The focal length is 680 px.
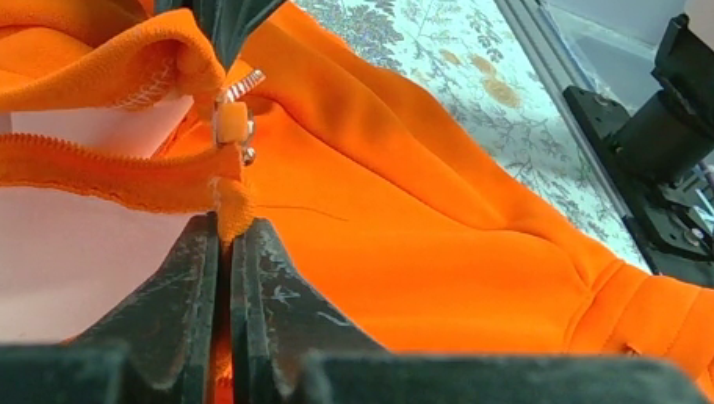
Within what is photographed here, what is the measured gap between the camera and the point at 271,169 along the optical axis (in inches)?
15.20

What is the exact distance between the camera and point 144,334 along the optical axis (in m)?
0.080

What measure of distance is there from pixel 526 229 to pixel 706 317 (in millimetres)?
106

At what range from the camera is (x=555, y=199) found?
0.540 meters

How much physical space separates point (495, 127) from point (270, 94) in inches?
9.52

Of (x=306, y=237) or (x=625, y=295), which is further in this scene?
(x=625, y=295)

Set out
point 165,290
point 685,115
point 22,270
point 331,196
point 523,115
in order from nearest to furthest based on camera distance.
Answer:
point 165,290, point 22,270, point 331,196, point 685,115, point 523,115

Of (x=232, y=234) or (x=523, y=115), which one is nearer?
(x=232, y=234)

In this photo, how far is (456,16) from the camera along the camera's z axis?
27.73 inches

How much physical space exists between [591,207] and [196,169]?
1.489 ft

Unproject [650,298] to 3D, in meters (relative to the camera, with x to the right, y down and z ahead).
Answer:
(0.170, 0.055, 0.436)

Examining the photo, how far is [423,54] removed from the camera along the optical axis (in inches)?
24.09

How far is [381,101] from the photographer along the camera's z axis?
1.464 feet

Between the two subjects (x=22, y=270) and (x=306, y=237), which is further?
(x=306, y=237)

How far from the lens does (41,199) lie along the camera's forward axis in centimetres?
18.2

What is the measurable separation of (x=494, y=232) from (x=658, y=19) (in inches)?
24.96

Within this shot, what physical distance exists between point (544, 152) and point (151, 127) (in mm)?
457

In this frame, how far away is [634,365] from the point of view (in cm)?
3.6

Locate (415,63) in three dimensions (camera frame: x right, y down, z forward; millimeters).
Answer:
(49, -121, 592)

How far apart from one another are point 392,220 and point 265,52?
0.125 metres

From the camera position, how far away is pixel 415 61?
59.2 cm

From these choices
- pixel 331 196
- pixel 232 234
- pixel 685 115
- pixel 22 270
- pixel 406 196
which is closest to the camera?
pixel 232 234

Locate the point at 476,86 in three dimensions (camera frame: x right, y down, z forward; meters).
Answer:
(0.103, -0.103, 0.613)
